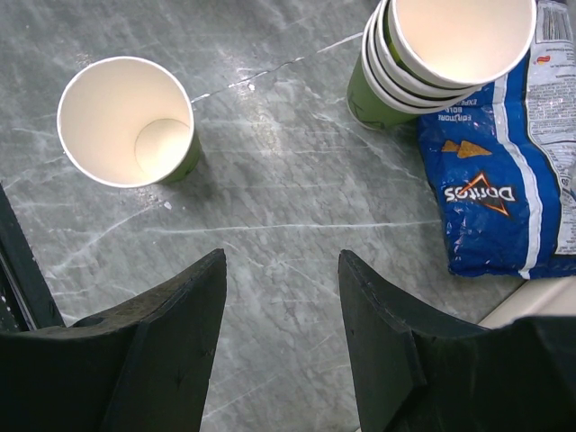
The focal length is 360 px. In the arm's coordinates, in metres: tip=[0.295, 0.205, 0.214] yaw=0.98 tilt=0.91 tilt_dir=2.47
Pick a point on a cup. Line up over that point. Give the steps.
Cup: pixel (456, 44)
Going straight down, the gripper lands at: (272, 239)
Error right in the picture ≈ 0.103 m
Error up in the picture ≈ 0.119 m
Picture right, in the arm's axes = (cos(yaw), sin(yaw)) = (cos(0.98), sin(0.98)) = (0.557, 0.830)
Picture up, in the arm's axes = (-sin(yaw), cos(yaw)) = (-0.830, 0.557)
Move = error right × picture right + error up × picture up = 0.103 × (0.557, 0.830) + 0.119 × (-0.830, 0.557) = (-0.041, 0.152) m
Target = tip + move = (0.295, 0.205) + (-0.041, 0.152) = (0.254, 0.357) m
Distance to move = √((-0.041)² + 0.152²) = 0.157 m
Lined up before moving (within 0.02 m)? 0.157 ≥ 0.02, so no
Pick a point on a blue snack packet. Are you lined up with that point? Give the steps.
Blue snack packet: pixel (499, 152)
Going straight down, the gripper lands at: (272, 239)
Error right in the picture ≈ 0.209 m
Error up in the picture ≈ 0.081 m
Picture right, in the arm's axes = (cos(yaw), sin(yaw)) = (cos(0.98), sin(0.98)) = (0.557, 0.830)
Picture up, in the arm's axes = (-sin(yaw), cos(yaw)) = (-0.830, 0.557)
Move = error right × picture right + error up × picture up = 0.209 × (0.557, 0.830) + 0.081 × (-0.830, 0.557) = (0.049, 0.219) m
Target = tip + move = (0.295, 0.205) + (0.049, 0.219) = (0.344, 0.424) m
Distance to move = √(0.049² + 0.219²) = 0.224 m
Lined up (within 0.02 m)? 0.224 ≥ 0.02, so no
